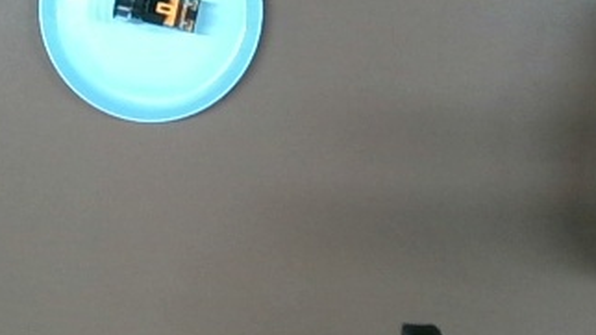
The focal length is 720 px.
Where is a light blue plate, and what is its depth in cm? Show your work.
Position in the image: (139, 71)
Edge pixels: (39, 9), (261, 9)
Span in the image = 261 - 39 = 222 px
Physical span ≈ 18.5 cm
Distance from the camera = focal length · physical span / span in the image = 720 · 18.5 / 222 = 60.0 cm
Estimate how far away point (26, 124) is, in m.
0.62
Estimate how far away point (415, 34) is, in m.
0.61
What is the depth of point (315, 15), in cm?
61.1
